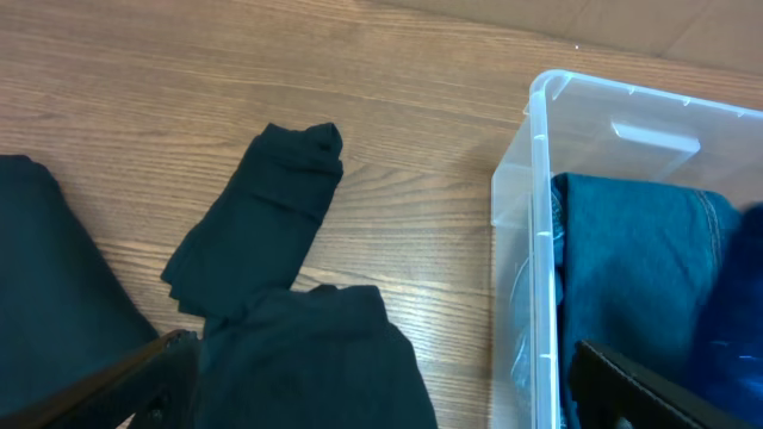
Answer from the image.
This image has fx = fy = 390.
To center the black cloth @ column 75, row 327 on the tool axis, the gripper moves 8.9 inches left and 4.9 inches down.
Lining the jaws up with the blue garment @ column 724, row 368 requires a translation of 9.2 inches right and 5.4 inches down.
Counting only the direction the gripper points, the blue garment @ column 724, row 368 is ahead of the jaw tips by 4.7 inches.
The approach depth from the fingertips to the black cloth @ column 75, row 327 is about 5.7 inches.
